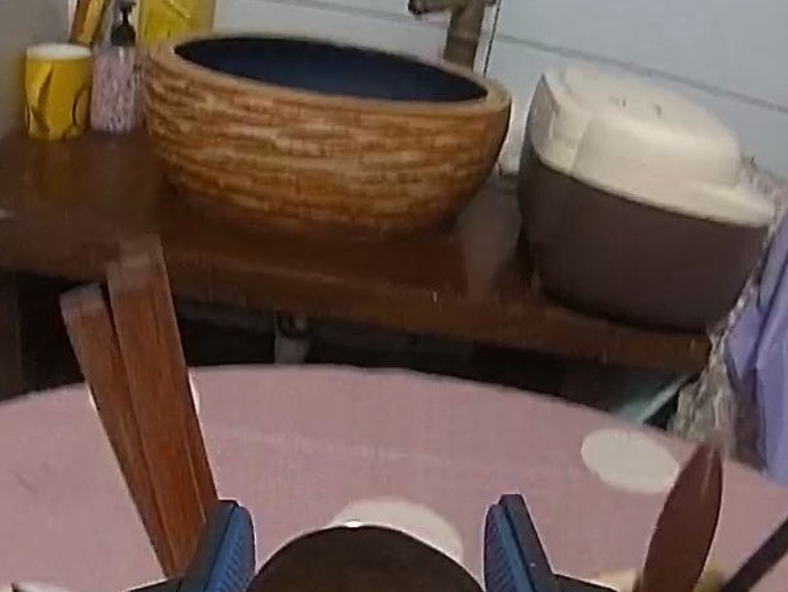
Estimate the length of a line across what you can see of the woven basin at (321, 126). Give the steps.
True size: about 34.9 cm
Opposite edges: (142, 120), (498, 157)
Apparent size = sqrt((498 - 142)^2 + (157 - 120)^2) = 358 px
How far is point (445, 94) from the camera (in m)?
0.910
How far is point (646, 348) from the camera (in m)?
0.716
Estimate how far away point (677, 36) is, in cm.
104.2
